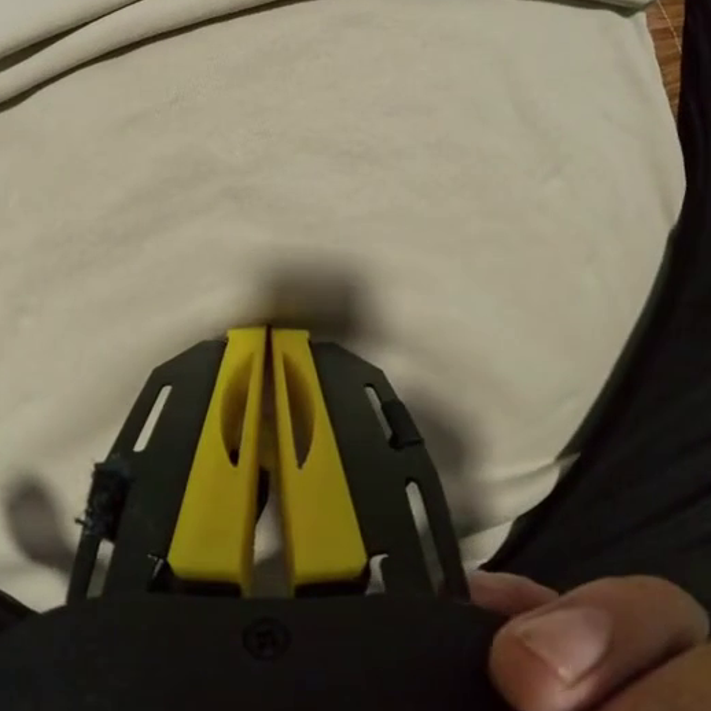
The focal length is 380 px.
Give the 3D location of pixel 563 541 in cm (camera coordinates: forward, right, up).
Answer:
(21.0, 13.5, -11.3)

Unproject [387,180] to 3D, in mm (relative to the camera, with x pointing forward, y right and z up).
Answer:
(172, 18, 82)

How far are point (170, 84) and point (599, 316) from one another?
27.0cm

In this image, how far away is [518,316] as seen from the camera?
0.674 feet

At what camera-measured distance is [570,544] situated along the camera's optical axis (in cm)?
20.5

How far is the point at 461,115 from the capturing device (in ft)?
0.561

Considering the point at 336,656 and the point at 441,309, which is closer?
the point at 336,656

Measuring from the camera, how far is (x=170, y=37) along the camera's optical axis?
0.129 m

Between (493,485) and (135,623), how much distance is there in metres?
0.227

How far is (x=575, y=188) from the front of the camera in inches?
7.69

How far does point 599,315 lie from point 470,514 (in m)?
0.147

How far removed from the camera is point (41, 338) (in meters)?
0.151

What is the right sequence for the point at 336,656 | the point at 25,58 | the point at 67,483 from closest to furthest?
the point at 336,656 < the point at 25,58 < the point at 67,483

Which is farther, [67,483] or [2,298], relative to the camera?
[67,483]

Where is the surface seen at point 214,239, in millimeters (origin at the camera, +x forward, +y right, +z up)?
(161, -63, 53)

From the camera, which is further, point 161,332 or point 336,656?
point 161,332

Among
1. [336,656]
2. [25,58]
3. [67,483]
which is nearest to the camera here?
[336,656]

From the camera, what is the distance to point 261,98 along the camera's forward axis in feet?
0.487

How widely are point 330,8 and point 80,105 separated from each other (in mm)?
132

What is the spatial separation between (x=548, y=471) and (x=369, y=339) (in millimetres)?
157

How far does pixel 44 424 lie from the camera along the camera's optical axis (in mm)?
161

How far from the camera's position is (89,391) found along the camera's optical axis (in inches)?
6.41

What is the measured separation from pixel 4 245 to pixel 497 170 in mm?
259
